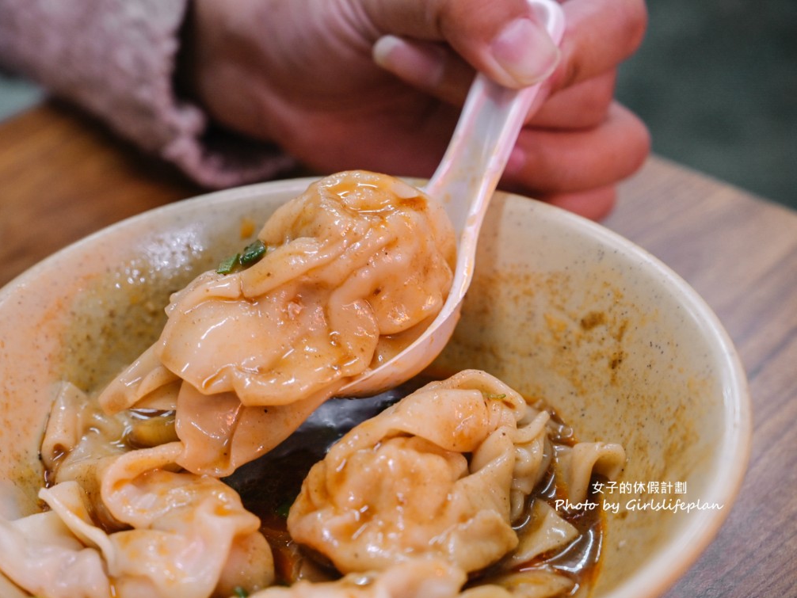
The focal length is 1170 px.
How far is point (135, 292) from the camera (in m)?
0.24
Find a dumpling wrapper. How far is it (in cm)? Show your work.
Position in the image: (295, 318)
Opposite edges: (108, 411), (436, 203)
Size in the image = sqrt((436 - 108)^2 + (411 - 203)^2) = 388 px
Real size ≈ 7.0 cm
Depth = focal length * real size / size in the image = 1170 * 7.0 / 388 = 21.1 cm
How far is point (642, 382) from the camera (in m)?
0.21
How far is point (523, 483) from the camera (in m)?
0.21
